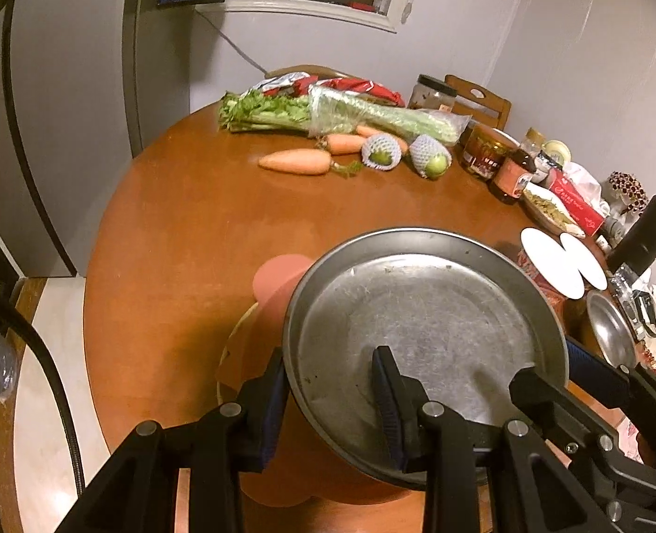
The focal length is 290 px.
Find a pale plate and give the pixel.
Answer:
(235, 351)

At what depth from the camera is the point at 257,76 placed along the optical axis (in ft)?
3.533

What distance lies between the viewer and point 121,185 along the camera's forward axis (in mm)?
276

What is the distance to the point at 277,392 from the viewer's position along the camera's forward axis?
0.289 feet

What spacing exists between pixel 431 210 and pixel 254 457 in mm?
354

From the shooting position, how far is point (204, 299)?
20.4cm

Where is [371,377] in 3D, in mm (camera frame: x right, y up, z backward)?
(19, -49, -120)

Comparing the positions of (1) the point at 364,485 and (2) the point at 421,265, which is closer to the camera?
(1) the point at 364,485

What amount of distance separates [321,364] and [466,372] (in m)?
0.070

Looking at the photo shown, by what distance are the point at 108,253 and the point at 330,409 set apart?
9.50 inches

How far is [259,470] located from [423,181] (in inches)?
16.71

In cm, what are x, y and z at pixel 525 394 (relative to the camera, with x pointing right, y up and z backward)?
(7.5, -4.8, -8.2)

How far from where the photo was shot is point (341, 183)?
0.349 metres

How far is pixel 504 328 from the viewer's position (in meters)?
0.131

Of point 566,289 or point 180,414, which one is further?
point 566,289

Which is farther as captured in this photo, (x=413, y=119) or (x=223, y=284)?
(x=413, y=119)

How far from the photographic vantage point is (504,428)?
0.059 m

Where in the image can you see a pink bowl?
(277, 281)

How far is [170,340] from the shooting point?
17.7cm
